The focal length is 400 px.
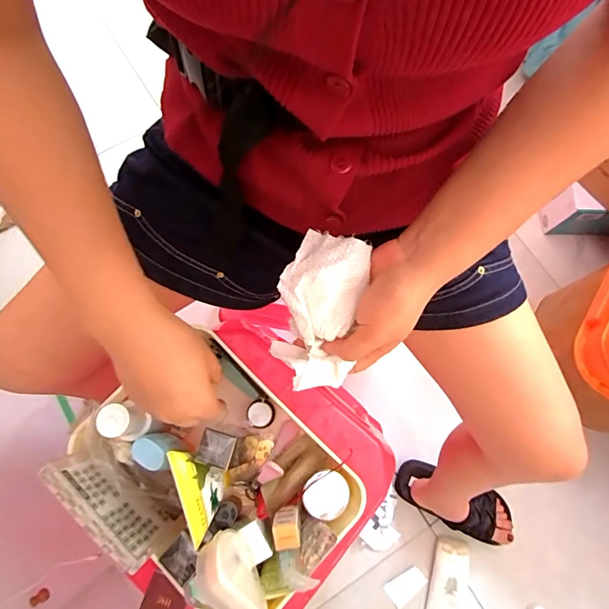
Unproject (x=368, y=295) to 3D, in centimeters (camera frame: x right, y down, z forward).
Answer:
(5.0, -0.7, 31.1)

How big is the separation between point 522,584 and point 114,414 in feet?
3.02

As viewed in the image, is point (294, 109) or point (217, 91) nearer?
point (294, 109)

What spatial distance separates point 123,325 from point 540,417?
1.414 ft

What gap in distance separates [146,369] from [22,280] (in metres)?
0.93

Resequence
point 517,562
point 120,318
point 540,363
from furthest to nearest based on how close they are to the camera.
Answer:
point 517,562, point 540,363, point 120,318

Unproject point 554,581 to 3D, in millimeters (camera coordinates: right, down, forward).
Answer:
(519, 576, 831)

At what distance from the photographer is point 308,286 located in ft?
1.01

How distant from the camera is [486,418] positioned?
46.7 centimetres

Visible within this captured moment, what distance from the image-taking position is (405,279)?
0.945ft

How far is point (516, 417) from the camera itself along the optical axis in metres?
0.44

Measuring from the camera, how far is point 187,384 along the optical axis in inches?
11.67

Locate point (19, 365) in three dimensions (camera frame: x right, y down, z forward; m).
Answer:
(-0.330, 0.070, 0.464)

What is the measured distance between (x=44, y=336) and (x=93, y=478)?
0.640ft

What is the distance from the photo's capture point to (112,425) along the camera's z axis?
0.34 metres

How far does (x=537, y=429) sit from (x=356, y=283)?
29.3 cm

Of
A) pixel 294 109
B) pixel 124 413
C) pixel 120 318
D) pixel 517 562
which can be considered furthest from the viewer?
pixel 517 562

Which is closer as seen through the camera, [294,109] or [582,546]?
[294,109]

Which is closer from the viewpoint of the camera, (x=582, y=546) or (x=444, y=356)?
(x=444, y=356)

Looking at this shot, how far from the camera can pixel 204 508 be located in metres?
0.34

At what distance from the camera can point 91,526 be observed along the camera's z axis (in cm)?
31.2

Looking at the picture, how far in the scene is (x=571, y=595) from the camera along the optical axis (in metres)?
0.83

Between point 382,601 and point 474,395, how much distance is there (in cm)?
64.7
